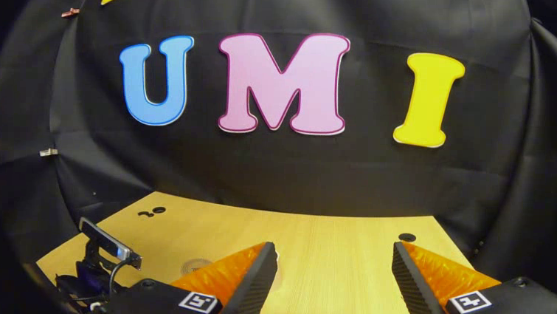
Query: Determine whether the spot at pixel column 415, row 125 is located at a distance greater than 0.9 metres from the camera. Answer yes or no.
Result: no
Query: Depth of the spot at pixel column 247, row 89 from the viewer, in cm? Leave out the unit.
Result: 61.7
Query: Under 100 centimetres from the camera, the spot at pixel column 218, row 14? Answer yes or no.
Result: yes
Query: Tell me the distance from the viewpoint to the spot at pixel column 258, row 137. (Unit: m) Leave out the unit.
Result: 0.675
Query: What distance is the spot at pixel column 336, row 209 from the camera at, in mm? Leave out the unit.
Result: 740
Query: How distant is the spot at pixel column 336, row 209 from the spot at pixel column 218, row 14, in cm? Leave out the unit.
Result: 77.0
